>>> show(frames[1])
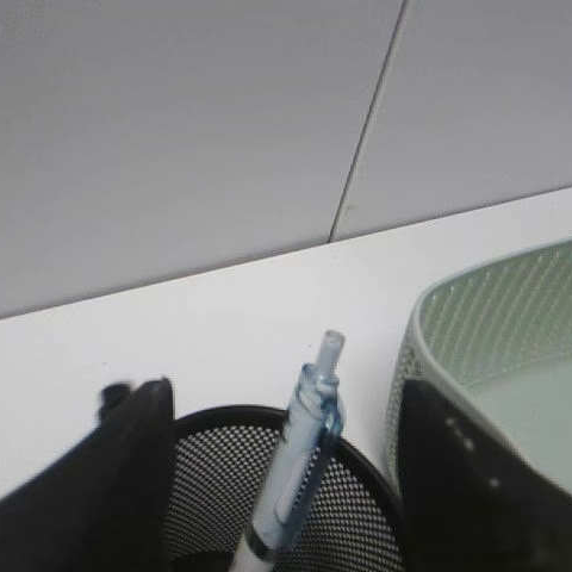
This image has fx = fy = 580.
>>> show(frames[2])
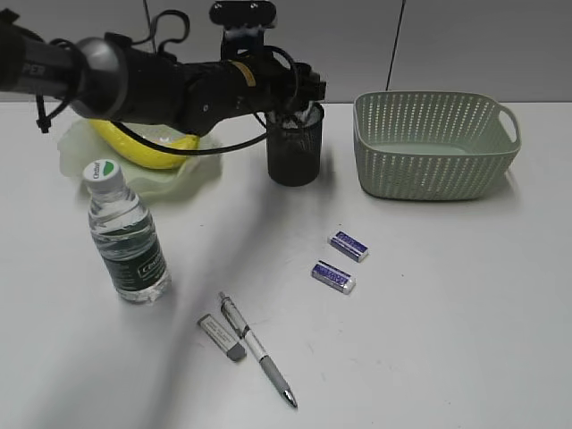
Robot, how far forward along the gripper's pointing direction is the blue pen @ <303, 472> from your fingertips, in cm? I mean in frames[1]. 3
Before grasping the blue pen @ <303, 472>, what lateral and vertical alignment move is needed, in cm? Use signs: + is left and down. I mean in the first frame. -1, 3
